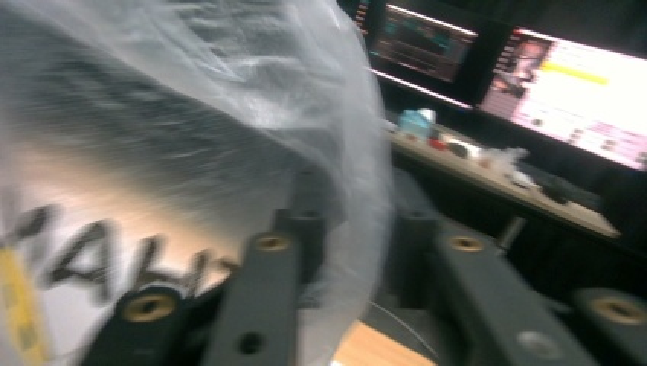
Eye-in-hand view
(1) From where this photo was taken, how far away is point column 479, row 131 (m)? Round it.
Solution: 1.49 metres
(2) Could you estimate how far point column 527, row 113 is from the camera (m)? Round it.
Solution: 1.28 metres
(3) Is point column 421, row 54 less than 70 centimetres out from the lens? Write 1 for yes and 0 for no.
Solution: 0
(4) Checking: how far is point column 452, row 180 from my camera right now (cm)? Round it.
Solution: 100 centimetres
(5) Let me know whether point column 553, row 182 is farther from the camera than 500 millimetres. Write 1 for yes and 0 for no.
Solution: 1
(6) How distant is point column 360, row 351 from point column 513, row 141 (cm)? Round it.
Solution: 136 centimetres
